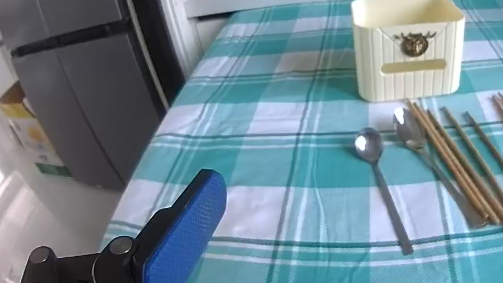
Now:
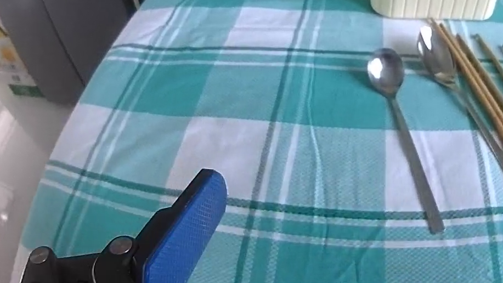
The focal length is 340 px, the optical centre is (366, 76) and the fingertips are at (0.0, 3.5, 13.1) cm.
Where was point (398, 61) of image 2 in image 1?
[377, 136]
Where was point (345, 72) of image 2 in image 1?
[340, 148]
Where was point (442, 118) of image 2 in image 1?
[413, 175]
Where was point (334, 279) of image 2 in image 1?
out of view
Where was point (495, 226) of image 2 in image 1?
[452, 247]
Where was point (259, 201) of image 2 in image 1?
[281, 240]
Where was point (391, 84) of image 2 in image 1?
[373, 154]
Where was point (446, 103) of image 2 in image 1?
[416, 163]
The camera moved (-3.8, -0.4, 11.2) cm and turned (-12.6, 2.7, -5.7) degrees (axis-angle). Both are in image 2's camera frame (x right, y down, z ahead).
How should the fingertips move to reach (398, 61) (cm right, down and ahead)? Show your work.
Same point in image 1: (377, 136)
Lens distortion: small
With the camera's turn undone = (377, 136) rotated by (12.6, -2.7, 5.7) degrees = (359, 61)
Parallax in x = 359 - 398 = -39 px
Pixels from centre = 359 - 366 = -7 px
Depth = (focal length × move right - pixels from centre × move ahead) / parallax = (340 × (-3.8) - (-7) × 11.2) / (-39) = (-1292 - (-78.4)) / (-39) = -1213.6 / (-39) = 31.1 cm
Right of the camera = (x - centre x) × depth / focal length = (398 - 366) × 31.1 / 340 = 2.9 cm
Down from the camera = (y - centre y) × depth / focal length = (61 - 76) × 31.1 / 340 = -1.4 cm
From the fingertips = (right, down, depth) - fingertips = (2.9, -1.4, 31.1) - (0.0, 3.5, 13.1) = (2.9, -4.9, 18.0) cm
Would the fingertips close on that exact spot? no
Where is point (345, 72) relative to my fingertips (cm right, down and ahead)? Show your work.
Same point in image 1: (340, 148)
Lens distortion: small
With the camera's turn undone = (340, 148) rotated by (12.6, -2.7, 5.7) degrees = (321, 69)
Parallax in x = 321 - 345 = -24 px
Pixels from centre = 321 - 366 = -45 px
Depth = (focal length × move right - pixels from centre × move ahead) / parallax = (340 × (-3.8) - (-45) × 11.2) / (-24) = (-1292 - (-504)) / (-24) = -788 / (-24) = 32.8 cm
Right of the camera = (x - centre x) × depth / focal length = (345 - 366) × 32.8 / 340 = -2.0 cm
Down from the camera = (y - centre y) × depth / focal length = (72 - 76) × 32.8 / 340 = -0.4 cm
From the fingertips = (right, down, depth) - fingertips = (-2.0, -0.4, 32.8) - (0.0, 3.5, 13.1) = (-2.0, -3.9, 19.7) cm
Would the fingertips close on that exact spot? no
